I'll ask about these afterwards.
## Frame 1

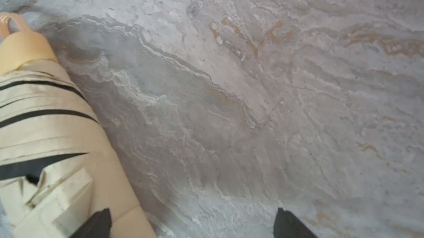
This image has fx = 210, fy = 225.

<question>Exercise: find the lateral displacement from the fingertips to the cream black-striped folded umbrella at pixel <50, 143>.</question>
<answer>Left 7.6 centimeters</answer>
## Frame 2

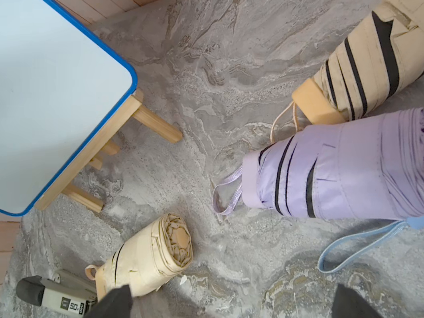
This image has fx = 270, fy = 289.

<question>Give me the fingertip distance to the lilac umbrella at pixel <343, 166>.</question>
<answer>12.1 centimeters</answer>
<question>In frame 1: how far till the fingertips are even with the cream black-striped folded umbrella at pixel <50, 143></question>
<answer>2.7 centimeters</answer>
